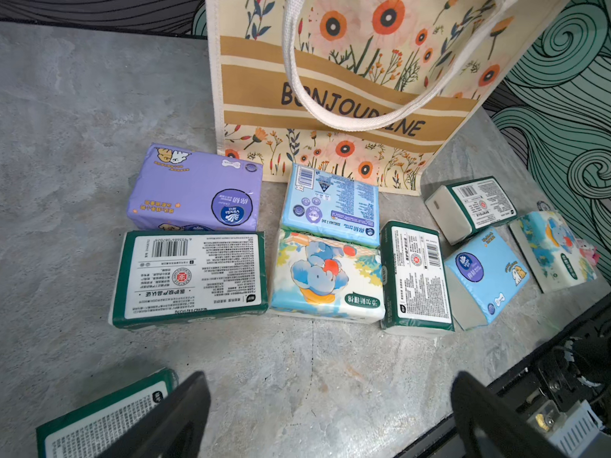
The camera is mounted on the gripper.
Q1. Work out how far the gripper fingertips are from the light blue pack at pixel (331, 205).
[A] 44.9 cm
[B] 26.5 cm
A1. B

Q2. remaining gripper advance to the green-white pack at pixel (191, 277)?
[A] 8.3 cm
[B] 15.1 cm
A2. B

Q3. Compute the depth of the purple pack at pixel (196, 191) in camera coordinates.
[A] 56.8 cm
[B] 29.7 cm
A3. B

Q4. left or right of the jaws: the purple pack at pixel (196, 191)
[A] right
[B] left
A4. B

